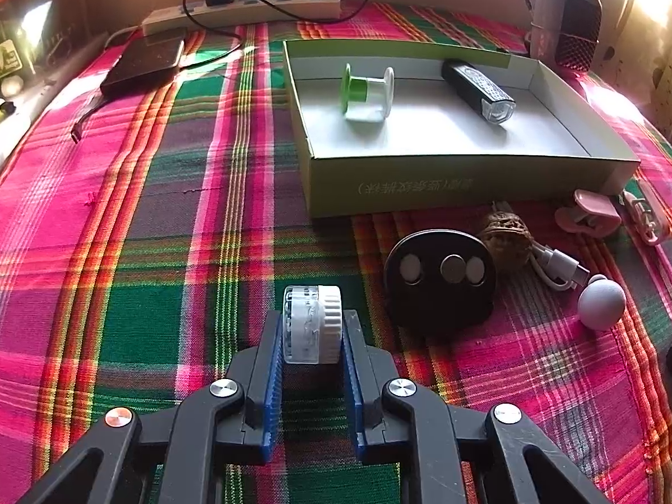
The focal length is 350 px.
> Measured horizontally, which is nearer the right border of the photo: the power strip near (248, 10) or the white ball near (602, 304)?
the white ball
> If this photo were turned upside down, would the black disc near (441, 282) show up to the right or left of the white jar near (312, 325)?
left
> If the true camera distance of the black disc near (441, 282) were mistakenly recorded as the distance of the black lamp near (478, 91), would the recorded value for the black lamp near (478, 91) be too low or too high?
too low
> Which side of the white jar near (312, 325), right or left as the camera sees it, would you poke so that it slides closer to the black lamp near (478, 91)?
left
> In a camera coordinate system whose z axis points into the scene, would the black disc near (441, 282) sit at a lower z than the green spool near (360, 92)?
yes
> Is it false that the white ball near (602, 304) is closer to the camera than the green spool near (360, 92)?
no
